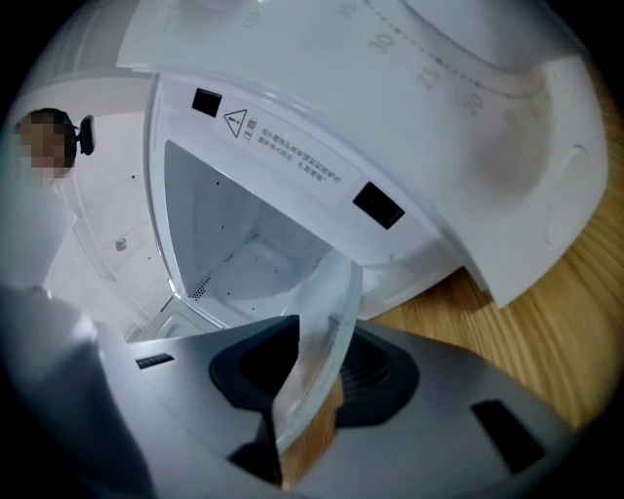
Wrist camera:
- Camera distance of the surface at <283, 160>? [m]
= 0.059
- For my depth test, please say which of the surface at <428, 127> and the surface at <426, 217> is the farther object.
= surface at <426, 217>
- How far off is the surface at <192, 288> from whoever took this picture? [m]
= 0.219
- 0.2 meters — is the surface at <398, 315> closer than that to the camera? Reply YES or NO.
= YES.
- Let me know the depth of the surface at <367, 289>. [m]
= 0.095
- What's the distance from my viewpoint to the surface at <385, 280>? [m]
= 0.086
- What is the Euclidean distance between the surface at <192, 288> and the surface at <398, 315>? [m]
= 0.317
